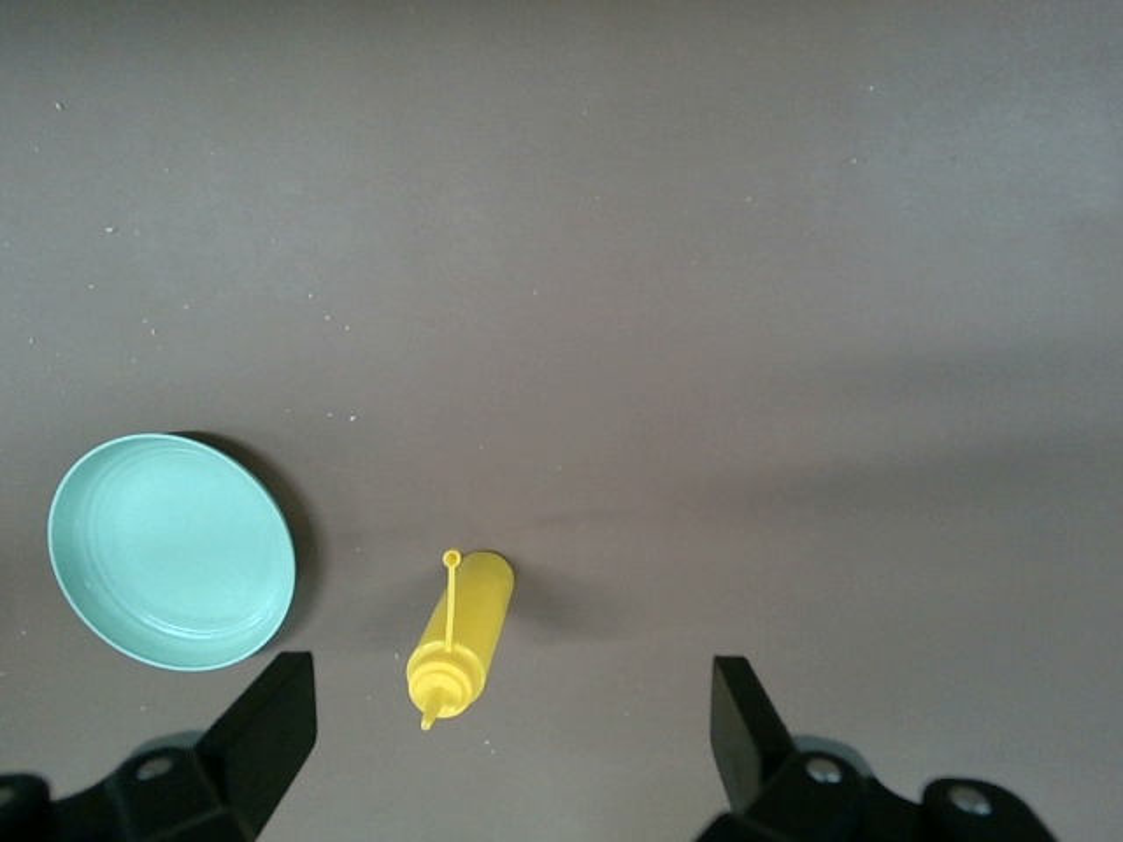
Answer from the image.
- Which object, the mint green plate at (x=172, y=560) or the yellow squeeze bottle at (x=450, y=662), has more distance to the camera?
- the mint green plate
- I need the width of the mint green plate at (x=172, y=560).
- approximately 19.9 cm
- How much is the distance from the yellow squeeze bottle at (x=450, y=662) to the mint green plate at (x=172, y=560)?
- approximately 39.5 cm
